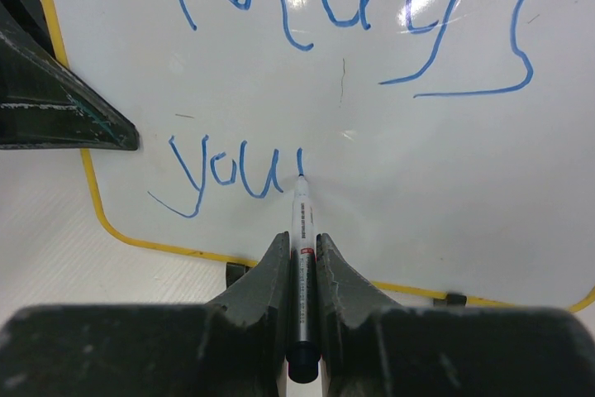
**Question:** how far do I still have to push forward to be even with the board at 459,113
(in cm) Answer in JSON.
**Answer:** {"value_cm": 6.3}

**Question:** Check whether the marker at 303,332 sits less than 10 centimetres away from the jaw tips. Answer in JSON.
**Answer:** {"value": true}

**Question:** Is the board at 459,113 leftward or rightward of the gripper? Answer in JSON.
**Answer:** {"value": "right"}

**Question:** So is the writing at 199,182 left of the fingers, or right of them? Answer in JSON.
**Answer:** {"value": "left"}

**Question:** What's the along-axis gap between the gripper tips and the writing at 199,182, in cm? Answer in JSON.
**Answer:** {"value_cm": 6.8}

